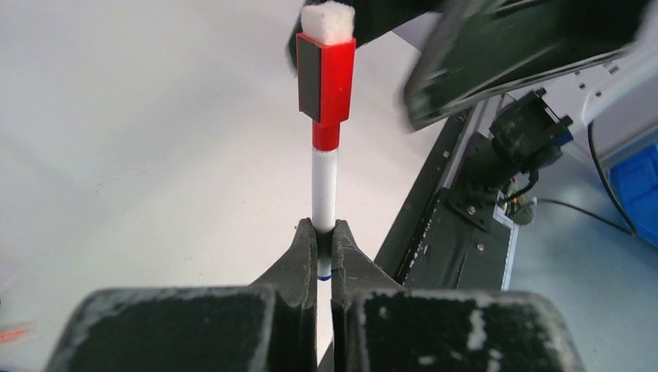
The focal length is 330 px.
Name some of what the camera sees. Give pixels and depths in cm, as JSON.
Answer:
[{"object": "red cap", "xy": [326, 77], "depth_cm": 8.7}, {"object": "thin white pen", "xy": [324, 181], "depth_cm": 11.5}]

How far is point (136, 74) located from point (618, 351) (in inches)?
27.94

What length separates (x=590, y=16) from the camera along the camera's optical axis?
125mm

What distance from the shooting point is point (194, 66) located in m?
0.440

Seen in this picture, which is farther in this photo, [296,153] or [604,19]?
[296,153]

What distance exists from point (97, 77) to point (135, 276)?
0.798 ft

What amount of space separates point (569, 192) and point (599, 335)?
0.264 m

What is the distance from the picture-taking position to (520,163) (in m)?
0.430

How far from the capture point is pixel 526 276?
0.450 metres

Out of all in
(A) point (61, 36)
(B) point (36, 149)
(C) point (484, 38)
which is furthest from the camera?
(A) point (61, 36)

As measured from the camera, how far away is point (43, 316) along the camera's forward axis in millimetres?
247

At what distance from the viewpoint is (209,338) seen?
0.032m

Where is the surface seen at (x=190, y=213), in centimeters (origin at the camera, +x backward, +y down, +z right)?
(-33.1, 2.6, -14.0)

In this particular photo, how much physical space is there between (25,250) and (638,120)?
3.074 feet

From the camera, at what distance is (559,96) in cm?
39.7

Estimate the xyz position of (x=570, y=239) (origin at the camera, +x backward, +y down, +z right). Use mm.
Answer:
(-531, 84, 386)

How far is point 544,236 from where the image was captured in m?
0.512

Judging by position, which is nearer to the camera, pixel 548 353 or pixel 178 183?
pixel 548 353
